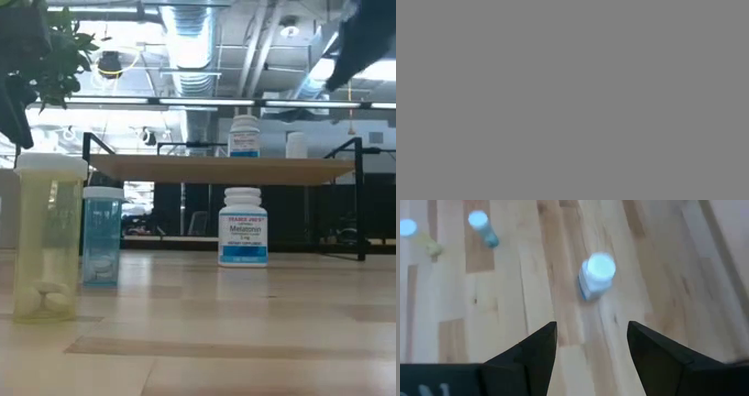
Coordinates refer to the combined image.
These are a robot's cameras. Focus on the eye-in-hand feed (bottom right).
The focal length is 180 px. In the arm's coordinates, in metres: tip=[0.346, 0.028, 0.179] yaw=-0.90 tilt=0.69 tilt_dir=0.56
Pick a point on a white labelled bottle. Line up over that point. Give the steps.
White labelled bottle: pixel (595, 275)
Going straight down, the gripper lands at: (572, 347)
Offset right in the image: about 0.023 m
Offset up in the image: about 0.085 m
Image right, in the arm's axes = (cos(yaw), sin(yaw)) = (cos(-0.90), sin(-0.90)) = (0.622, -0.783)
Image up, in the arm's axes = (-sin(yaw), cos(yaw)) = (0.783, 0.622)
Move = offset right * image right + offset up * image up = 0.023 * (0.622, -0.783) + 0.085 * (0.783, 0.622) = (0.081, 0.035) m
New position = tip + move = (0.346, 0.028) + (0.081, 0.035) = (0.427, 0.063) m
Distance to move = sqrt(0.081^2 + 0.035^2) = 0.088 m
Lined up to begin with (within 0.02 m)? 0.088 >= 0.02, so no
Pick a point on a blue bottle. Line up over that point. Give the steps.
Blue bottle: pixel (483, 227)
Going straight down, the gripper lands at: (572, 347)
Offset right in the image: about -0.139 m
Offset up in the image: about 0.165 m
Image right, in the arm's axes = (cos(yaw), sin(yaw)) = (cos(-0.90), sin(-0.90)) = (0.622, -0.783)
Image up, in the arm's axes = (-sin(yaw), cos(yaw)) = (0.783, 0.622)
Move = offset right * image right + offset up * image up = -0.139 * (0.622, -0.783) + 0.165 * (0.783, 0.622) = (0.043, 0.211) m
New position = tip + move = (0.346, 0.028) + (0.043, 0.211) = (0.389, 0.239) m
Distance to move = sqrt(0.043^2 + 0.211^2) = 0.215 m
Lined up to begin with (within 0.02 m)? 0.215 >= 0.02, so no
